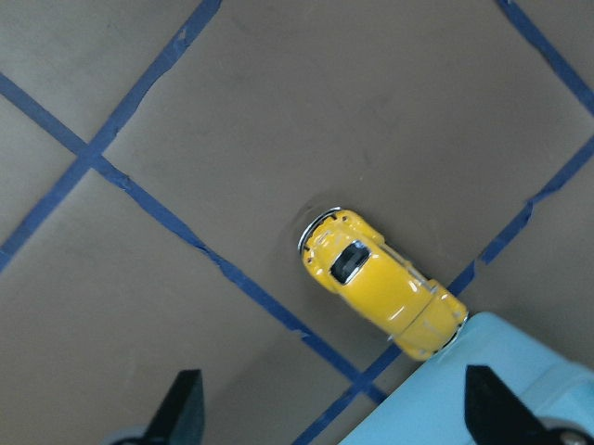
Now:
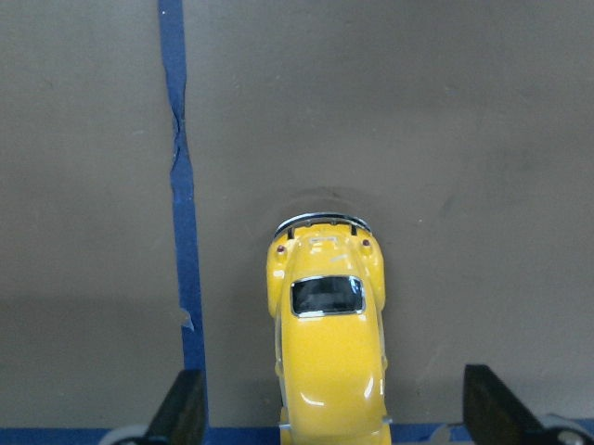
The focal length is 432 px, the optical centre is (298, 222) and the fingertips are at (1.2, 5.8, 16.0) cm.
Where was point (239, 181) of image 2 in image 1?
[258, 246]
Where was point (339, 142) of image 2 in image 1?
[286, 182]
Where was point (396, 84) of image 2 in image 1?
[285, 130]
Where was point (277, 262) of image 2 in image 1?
[313, 267]
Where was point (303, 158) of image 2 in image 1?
[277, 205]
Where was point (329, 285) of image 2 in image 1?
[346, 255]
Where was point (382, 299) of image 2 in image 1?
[379, 236]
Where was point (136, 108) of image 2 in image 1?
[180, 262]
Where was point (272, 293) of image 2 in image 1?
[324, 283]
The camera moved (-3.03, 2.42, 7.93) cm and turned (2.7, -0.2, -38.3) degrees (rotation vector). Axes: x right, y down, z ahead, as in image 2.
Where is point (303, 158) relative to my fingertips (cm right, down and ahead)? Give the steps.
Same point in image 1: (277, 205)
Lens distortion: small
Without the rotation = (277, 205) rotated by (-2.7, 0.2, 38.3) degrees = (287, 215)
Parallax in y = 215 - 158 = 57 px
Pixels from centre = 215 - 222 = -7 px
Depth = (focal length · move down - pixels from centre · move ahead) / parallax = (432 · 2.42 - (-7) · 7.93) / 57 = (1045.44 - (-55.51)) / 57 = 1100.95 / 57 = 19.3 cm
Right of the camera = (x - centre x) · depth / focal length = (303 - 298) · 19.3 / 432 = 0.2 cm
Down from the camera = (y - centre y) · depth / focal length = (158 - 222) · 19.3 / 432 = -2.9 cm
Offset = (right, down, depth) - fingertips = (0.2, -2.9, 19.3) - (1.2, 5.8, 16.0) = (-1.0, -8.7, 3.3) cm
If I closed now, would that point be between the fingertips? no
